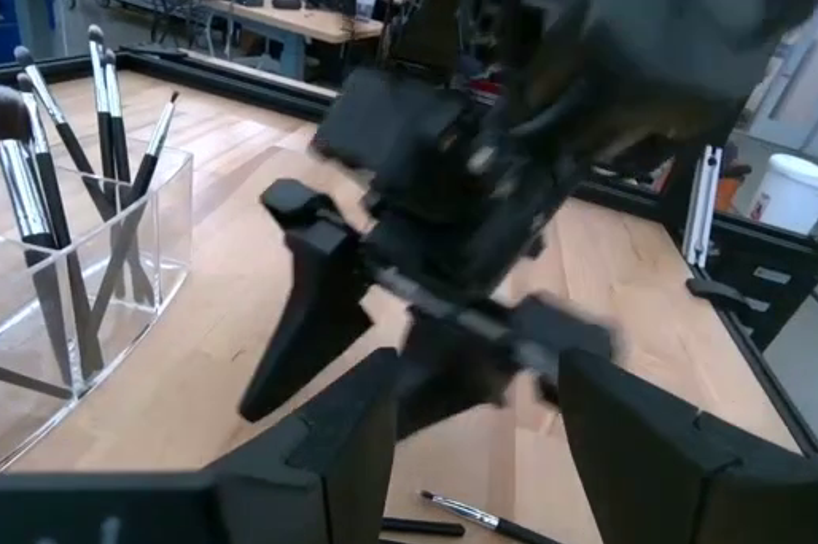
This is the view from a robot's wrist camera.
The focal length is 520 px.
After a 10 centimeters push forward along its pointing axis, is the end effector still shy of the makeup brush near x=2, y=104?
yes
If the end effector should aim straight at the makeup brush near x=2, y=104, what in-plane move is needed?
20.9 centimeters to the left; 5.3 centimeters up
